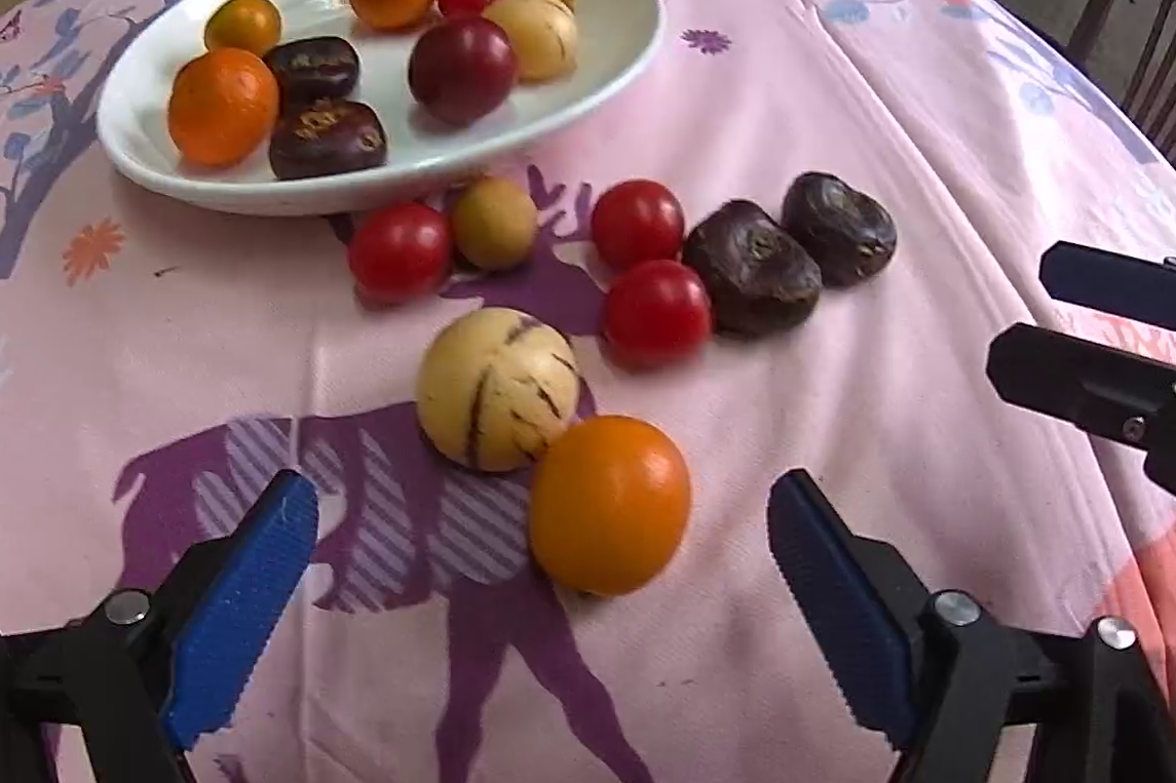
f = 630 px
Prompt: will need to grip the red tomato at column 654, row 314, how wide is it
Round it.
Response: about 3 cm

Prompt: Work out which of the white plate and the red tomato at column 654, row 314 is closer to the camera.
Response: the red tomato

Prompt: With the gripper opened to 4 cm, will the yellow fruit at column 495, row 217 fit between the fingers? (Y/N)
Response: Y

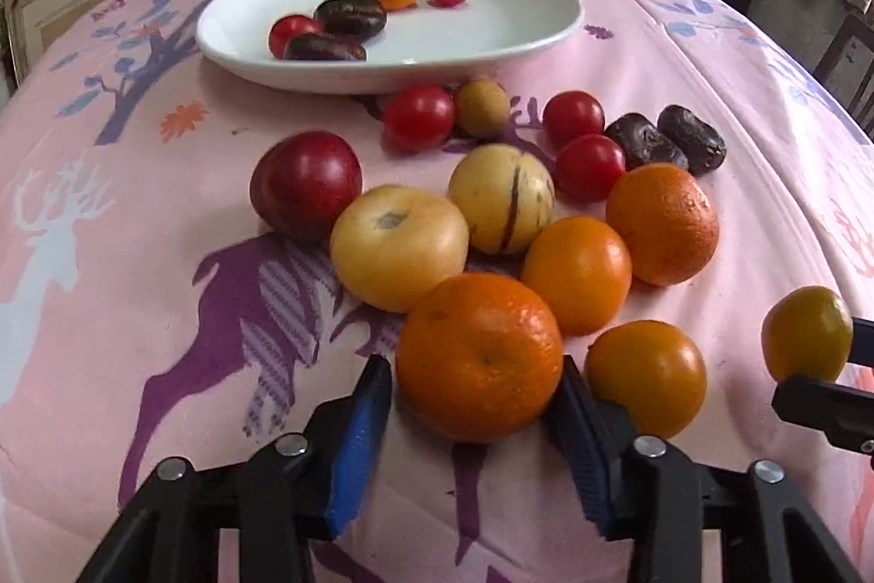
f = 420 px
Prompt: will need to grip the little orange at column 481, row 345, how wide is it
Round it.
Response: about 4 cm

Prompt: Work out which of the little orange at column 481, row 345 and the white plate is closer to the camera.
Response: the little orange

